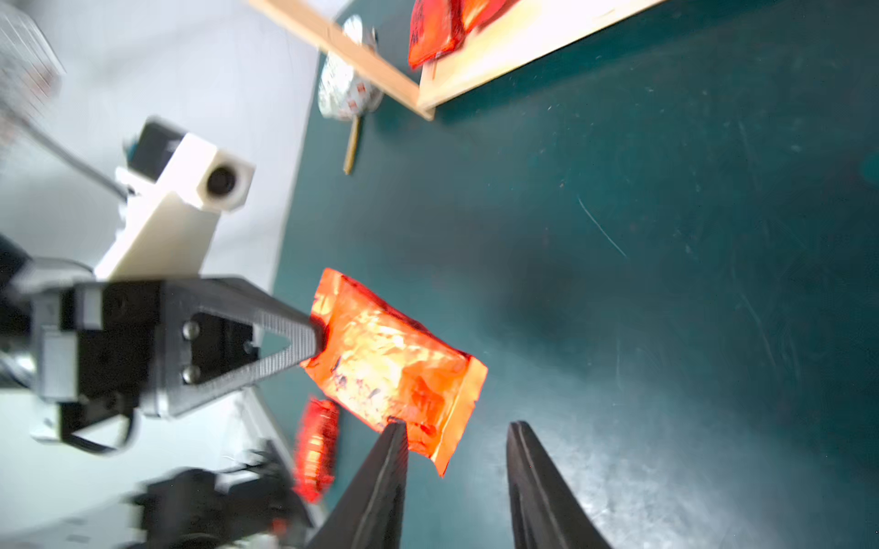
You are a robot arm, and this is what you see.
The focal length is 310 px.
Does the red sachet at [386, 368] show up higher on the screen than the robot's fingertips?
yes

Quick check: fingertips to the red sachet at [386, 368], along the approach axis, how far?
47 mm

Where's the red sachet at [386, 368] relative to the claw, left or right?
left

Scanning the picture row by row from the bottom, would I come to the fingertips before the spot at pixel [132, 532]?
no

